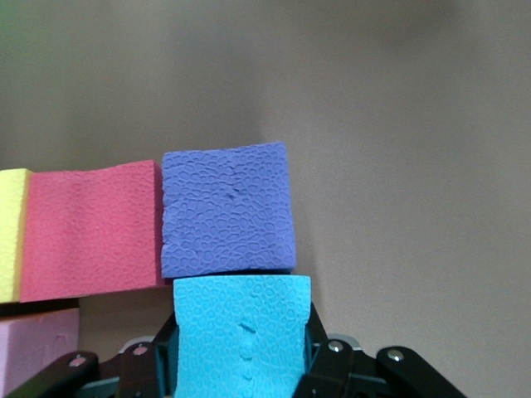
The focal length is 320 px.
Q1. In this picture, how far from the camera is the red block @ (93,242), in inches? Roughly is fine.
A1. 5

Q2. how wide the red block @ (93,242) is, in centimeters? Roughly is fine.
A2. 6

